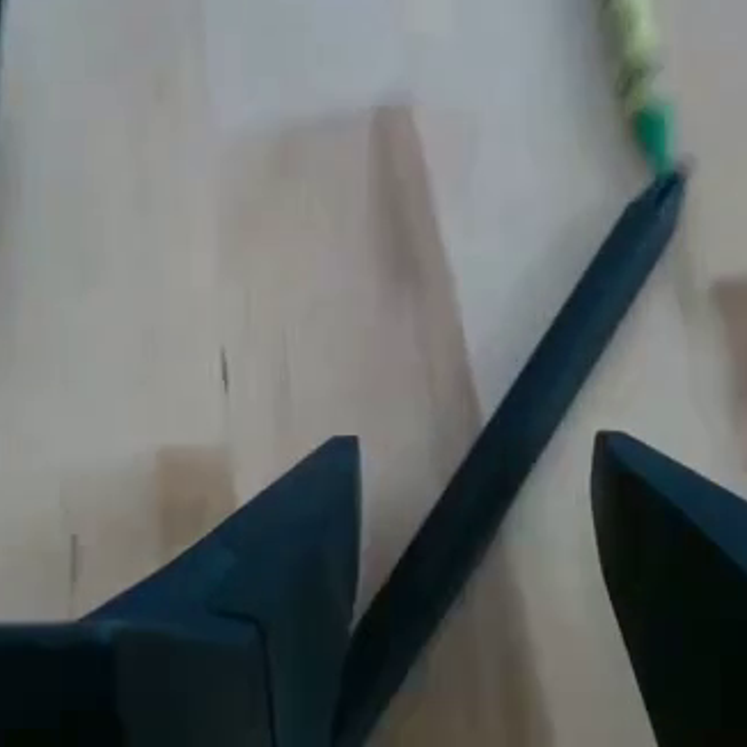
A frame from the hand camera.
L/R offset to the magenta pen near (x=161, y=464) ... Magenta pen not found.
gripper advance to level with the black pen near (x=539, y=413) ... 19 millimeters.
